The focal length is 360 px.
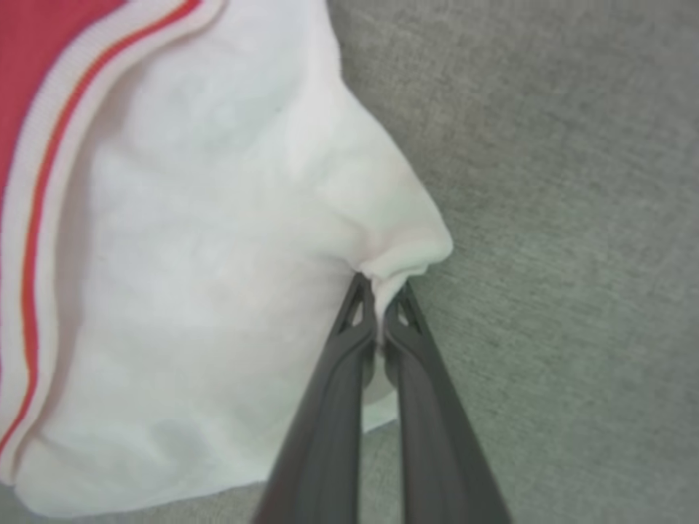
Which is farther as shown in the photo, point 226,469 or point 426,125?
point 226,469

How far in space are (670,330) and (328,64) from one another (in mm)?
114

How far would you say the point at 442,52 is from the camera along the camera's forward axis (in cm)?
8.0

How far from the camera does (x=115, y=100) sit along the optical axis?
0.087m

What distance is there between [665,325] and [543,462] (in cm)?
5.5

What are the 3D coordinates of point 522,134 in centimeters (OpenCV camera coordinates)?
(4.2, -3.1, 8.2)

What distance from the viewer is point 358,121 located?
82 millimetres

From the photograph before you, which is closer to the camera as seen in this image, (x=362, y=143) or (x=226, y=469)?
(x=362, y=143)

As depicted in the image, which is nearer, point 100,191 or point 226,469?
point 100,191

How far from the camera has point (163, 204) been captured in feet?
0.310

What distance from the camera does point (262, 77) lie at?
82 millimetres

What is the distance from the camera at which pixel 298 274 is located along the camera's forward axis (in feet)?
0.320

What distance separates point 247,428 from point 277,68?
0.330ft

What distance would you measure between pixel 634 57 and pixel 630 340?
73 mm

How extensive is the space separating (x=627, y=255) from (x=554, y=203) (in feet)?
0.081

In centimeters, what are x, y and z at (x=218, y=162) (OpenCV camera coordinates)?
(-3.3, -2.5, 9.0)

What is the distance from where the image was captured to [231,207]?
0.305 feet

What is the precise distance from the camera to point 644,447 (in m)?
0.101

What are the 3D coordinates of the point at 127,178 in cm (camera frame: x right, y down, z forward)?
(-5.6, -2.1, 9.3)

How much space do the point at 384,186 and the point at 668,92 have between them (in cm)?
7.2

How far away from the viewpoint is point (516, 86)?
8.0 cm
